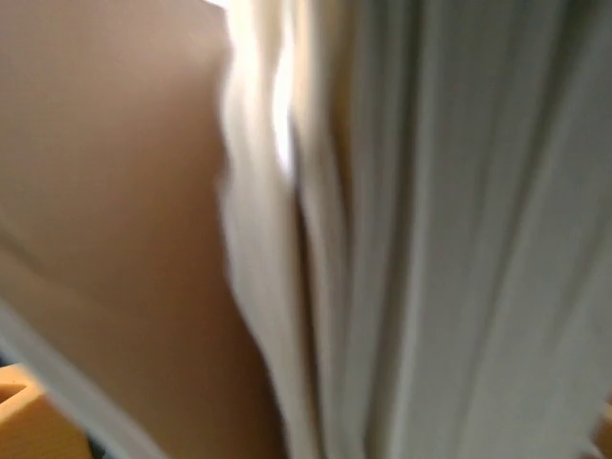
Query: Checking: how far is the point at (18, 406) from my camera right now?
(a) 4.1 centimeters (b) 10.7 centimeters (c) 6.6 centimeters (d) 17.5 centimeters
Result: (c) 6.6 centimeters
